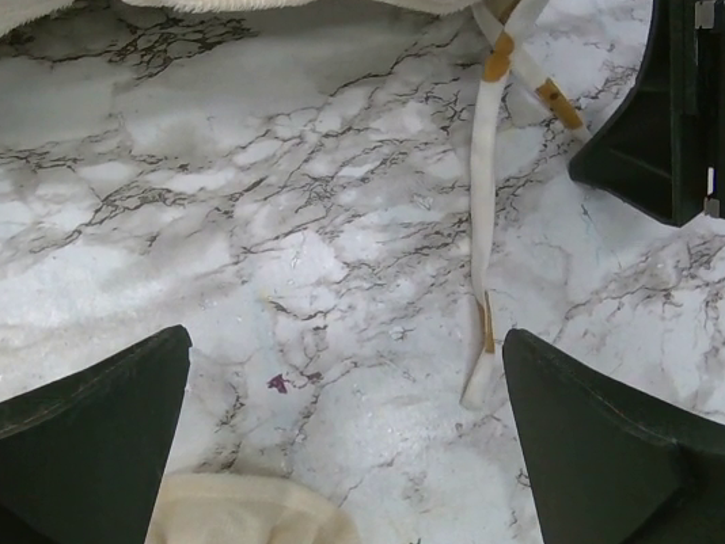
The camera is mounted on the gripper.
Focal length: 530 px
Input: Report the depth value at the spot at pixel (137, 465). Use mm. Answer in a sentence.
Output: In camera coordinates, the spot at pixel (137, 465) has a depth of 116mm.
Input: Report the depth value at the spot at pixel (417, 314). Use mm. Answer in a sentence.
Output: In camera coordinates, the spot at pixel (417, 314) has a depth of 265mm.
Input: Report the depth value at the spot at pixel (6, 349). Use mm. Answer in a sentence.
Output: In camera coordinates, the spot at pixel (6, 349) has a depth of 216mm.
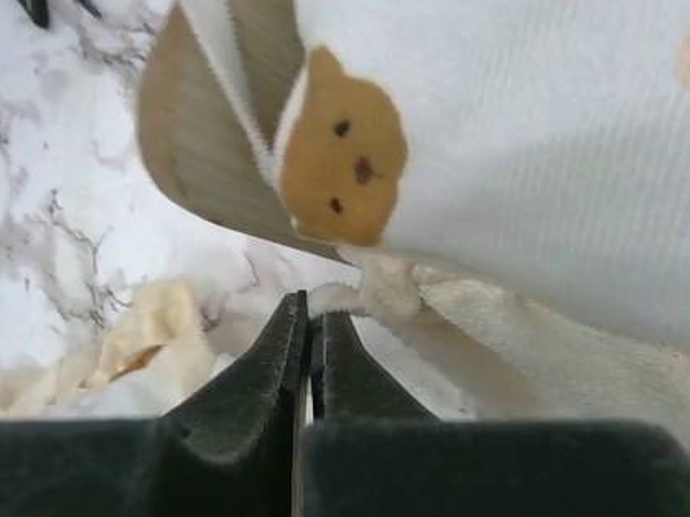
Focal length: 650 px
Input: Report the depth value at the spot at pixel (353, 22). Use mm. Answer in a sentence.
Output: In camera coordinates, the spot at pixel (353, 22) has a depth of 107mm.
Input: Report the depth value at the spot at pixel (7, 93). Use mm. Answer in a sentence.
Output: In camera coordinates, the spot at pixel (7, 93) has a depth of 411mm.
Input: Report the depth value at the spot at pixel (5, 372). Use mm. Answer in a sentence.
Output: In camera coordinates, the spot at pixel (5, 372) has a depth of 365mm.
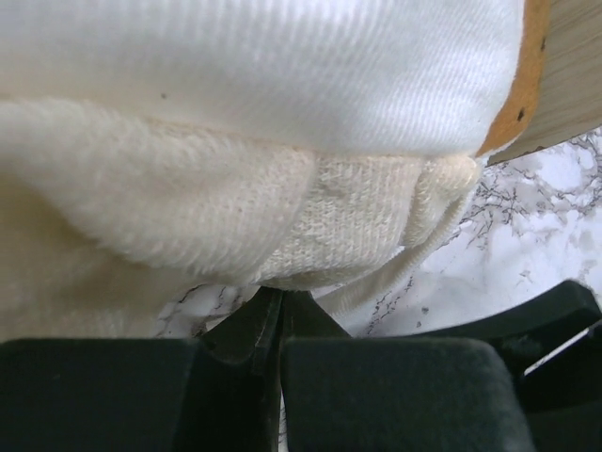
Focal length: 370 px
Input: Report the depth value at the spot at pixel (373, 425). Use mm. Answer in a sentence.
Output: In camera coordinates, the spot at pixel (373, 425) has a depth of 29mm.
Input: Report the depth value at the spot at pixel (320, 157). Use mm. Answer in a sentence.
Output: In camera coordinates, the spot at pixel (320, 157) has a depth of 60mm.
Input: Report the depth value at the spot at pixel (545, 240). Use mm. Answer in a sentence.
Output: In camera coordinates, the spot at pixel (545, 240) has a depth of 338mm.
